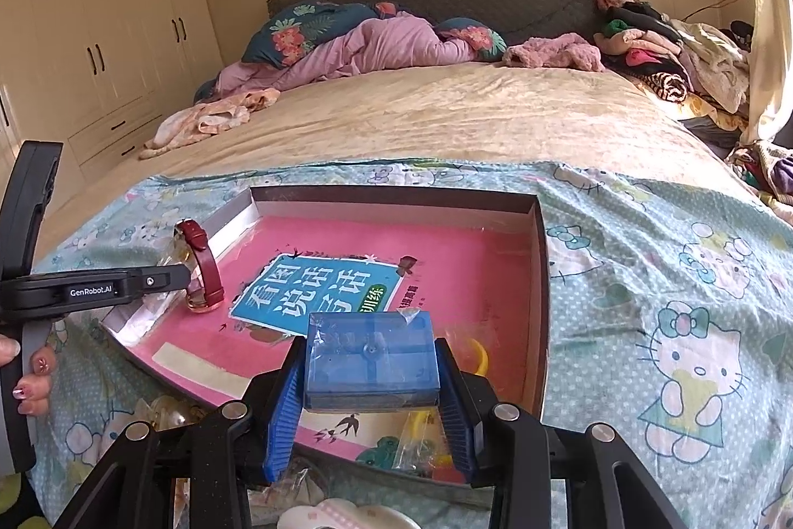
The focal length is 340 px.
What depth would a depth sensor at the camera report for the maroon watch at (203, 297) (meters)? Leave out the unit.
0.236
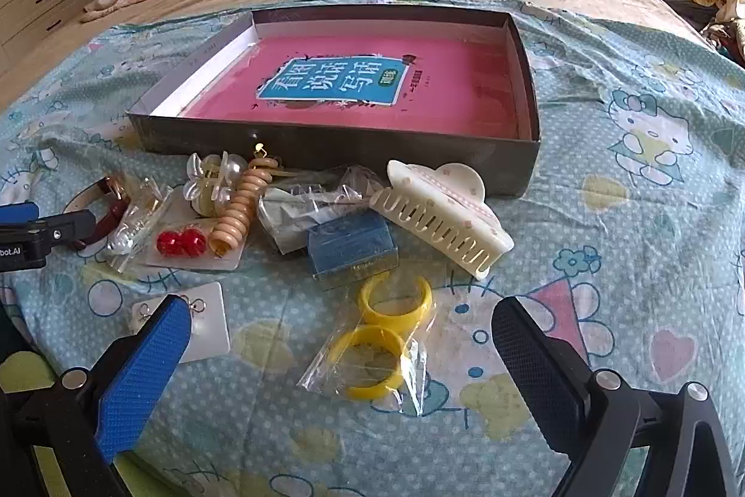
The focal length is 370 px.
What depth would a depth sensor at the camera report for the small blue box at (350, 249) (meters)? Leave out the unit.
0.181
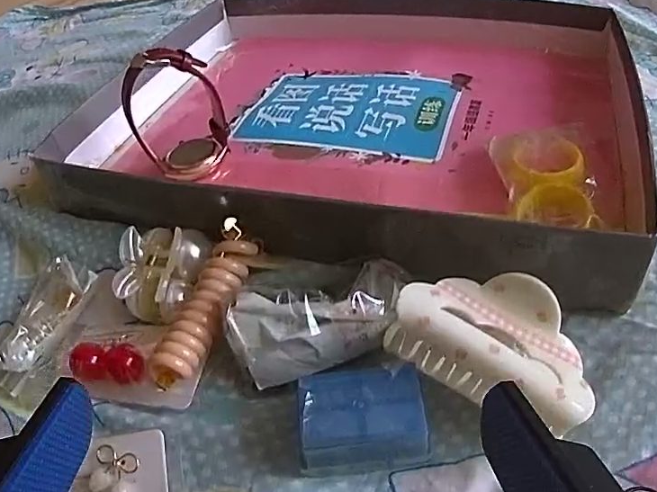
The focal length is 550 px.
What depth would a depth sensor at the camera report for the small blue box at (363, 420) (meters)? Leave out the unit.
0.168
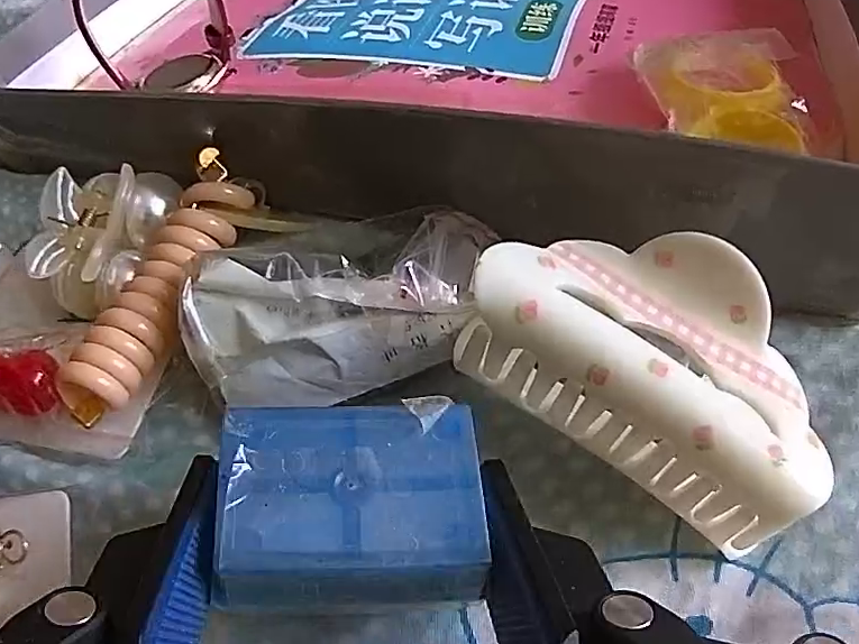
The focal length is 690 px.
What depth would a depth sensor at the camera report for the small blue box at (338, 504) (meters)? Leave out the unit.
0.100
